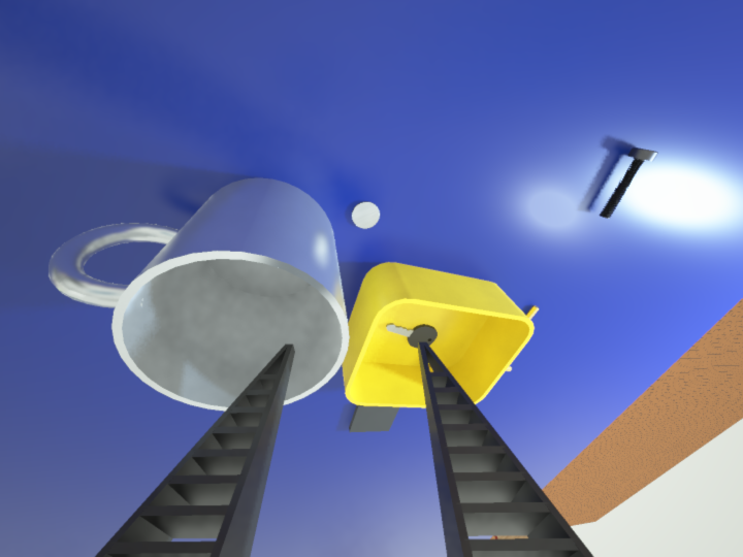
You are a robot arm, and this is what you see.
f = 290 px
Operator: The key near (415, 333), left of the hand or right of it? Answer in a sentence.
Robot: Relative to the gripper, the key near (415, 333) is on the right.
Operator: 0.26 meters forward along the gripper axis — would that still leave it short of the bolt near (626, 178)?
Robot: no
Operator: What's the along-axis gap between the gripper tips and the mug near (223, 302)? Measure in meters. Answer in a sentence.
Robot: Counting only the direction the gripper points, the mug near (223, 302) is ahead of the jaw tips by 0.045 meters.
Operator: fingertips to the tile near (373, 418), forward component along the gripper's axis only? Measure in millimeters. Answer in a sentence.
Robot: The tile near (373, 418) lies ahead of the gripper tips, along the gripper axis, by 73 millimeters.
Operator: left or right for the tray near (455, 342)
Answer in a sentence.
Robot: To grasp the tray near (455, 342), the jaws have to slide right.
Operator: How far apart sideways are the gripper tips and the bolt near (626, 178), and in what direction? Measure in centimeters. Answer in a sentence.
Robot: The left-right offset of the bolt near (626, 178) with respect to the end effector is 19.3 centimeters right.
